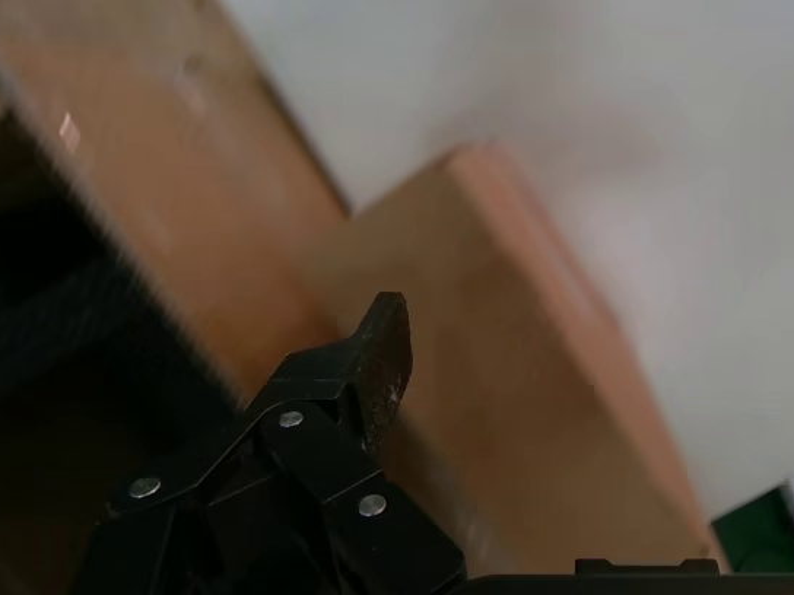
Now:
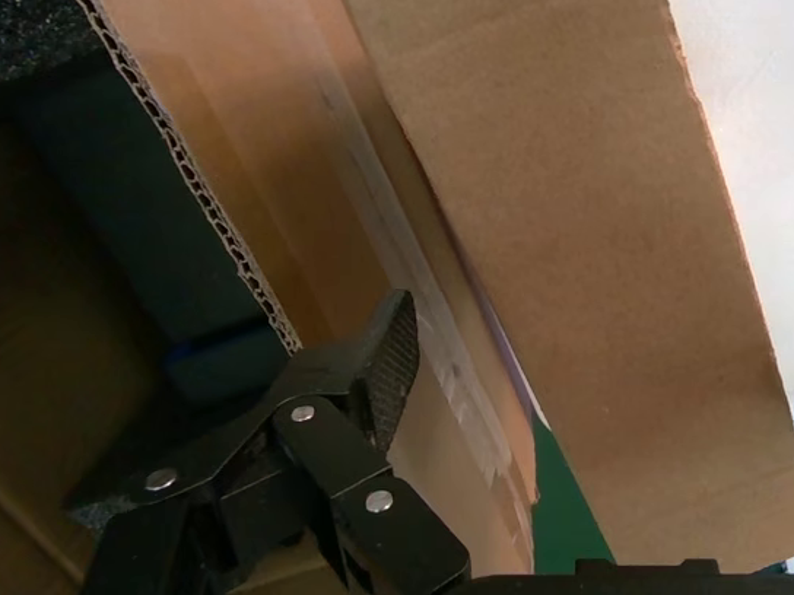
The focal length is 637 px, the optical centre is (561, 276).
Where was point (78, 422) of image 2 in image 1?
out of view
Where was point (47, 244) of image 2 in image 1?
[105, 465]
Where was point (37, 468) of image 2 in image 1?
out of view
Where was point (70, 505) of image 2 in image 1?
out of view
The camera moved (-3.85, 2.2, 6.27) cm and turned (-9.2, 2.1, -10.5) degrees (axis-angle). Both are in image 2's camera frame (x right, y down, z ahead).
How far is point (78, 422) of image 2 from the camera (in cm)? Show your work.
Match in image 1: out of view, so can't triangulate
Depth ≈ 42.0 cm
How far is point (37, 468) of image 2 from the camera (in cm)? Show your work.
Match in image 1: out of view, so can't triangulate
Depth ≈ 38.6 cm
